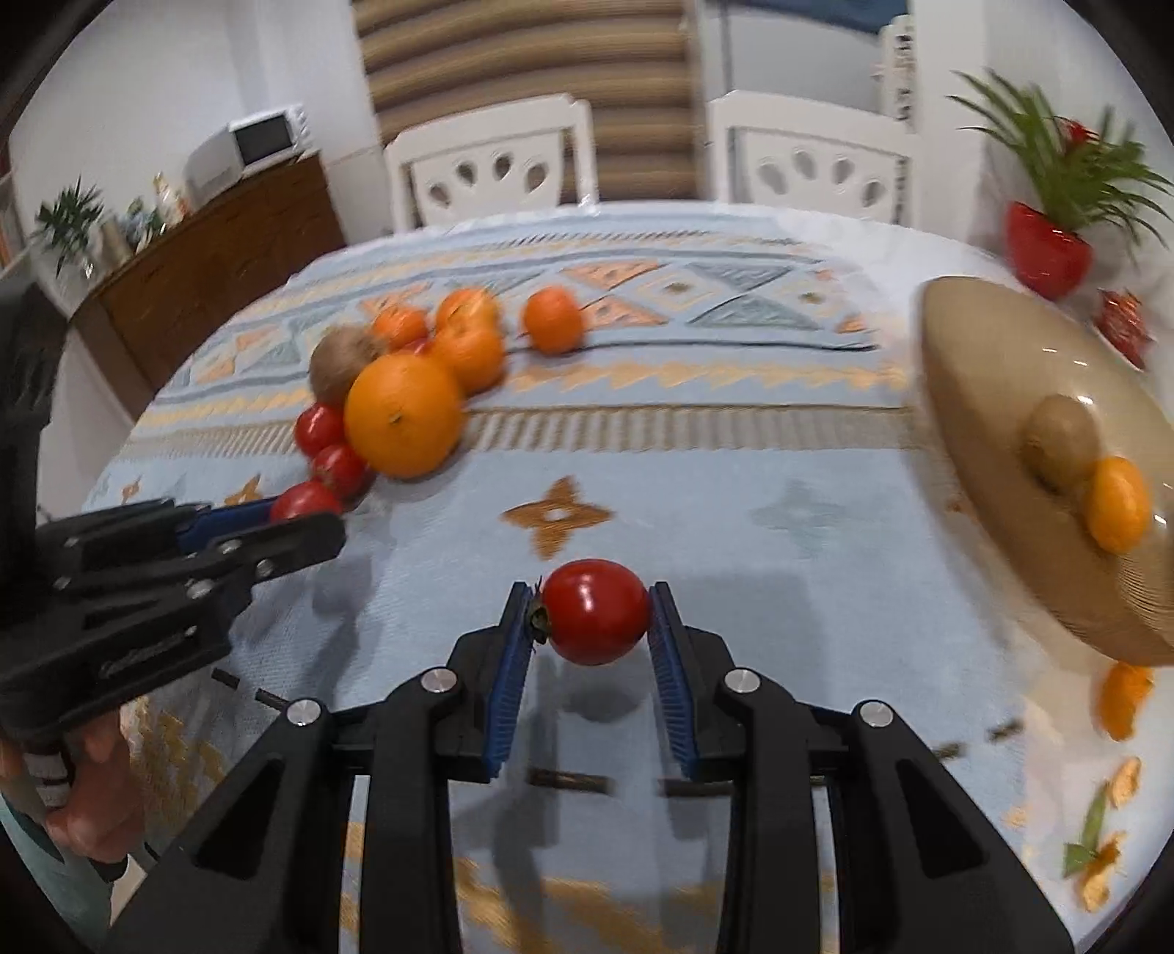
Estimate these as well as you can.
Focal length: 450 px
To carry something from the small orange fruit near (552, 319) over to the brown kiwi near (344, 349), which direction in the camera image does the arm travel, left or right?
left
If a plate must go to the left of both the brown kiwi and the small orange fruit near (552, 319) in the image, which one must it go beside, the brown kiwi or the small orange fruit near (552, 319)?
the brown kiwi
